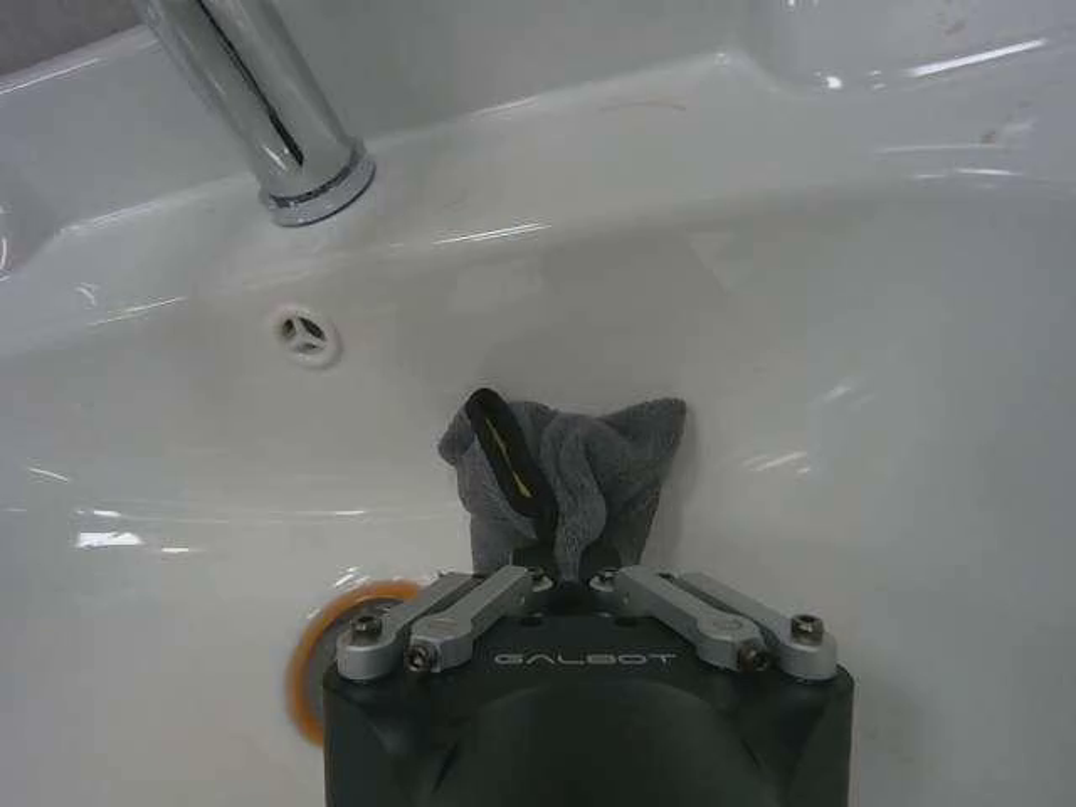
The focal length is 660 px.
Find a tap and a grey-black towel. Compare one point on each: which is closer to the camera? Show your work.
Tap: at (269, 101), depth ~ 24.2 cm
Grey-black towel: at (572, 456), depth ~ 20.7 cm
Depths: 20.7 < 24.2
Closer: grey-black towel
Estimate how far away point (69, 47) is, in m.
0.31
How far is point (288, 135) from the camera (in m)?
0.25
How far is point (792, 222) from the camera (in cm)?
19.6
